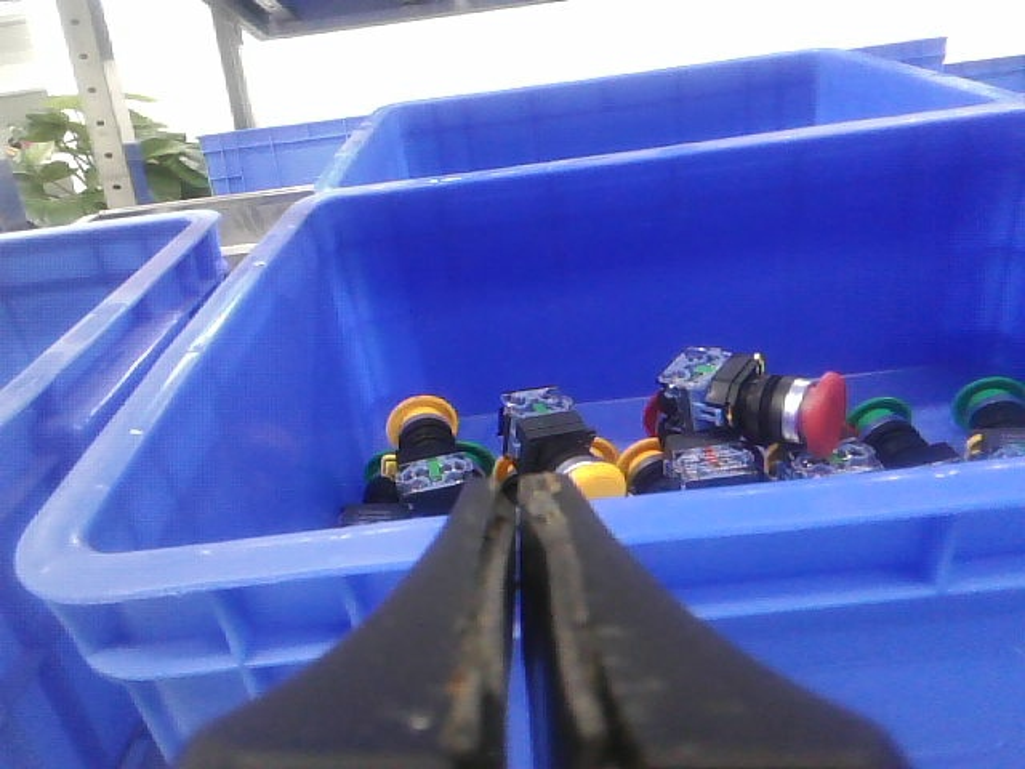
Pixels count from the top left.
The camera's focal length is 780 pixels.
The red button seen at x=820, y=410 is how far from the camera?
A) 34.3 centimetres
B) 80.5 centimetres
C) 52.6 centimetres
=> A) 34.3 centimetres
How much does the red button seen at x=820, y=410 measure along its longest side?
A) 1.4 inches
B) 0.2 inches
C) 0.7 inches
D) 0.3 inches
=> A) 1.4 inches
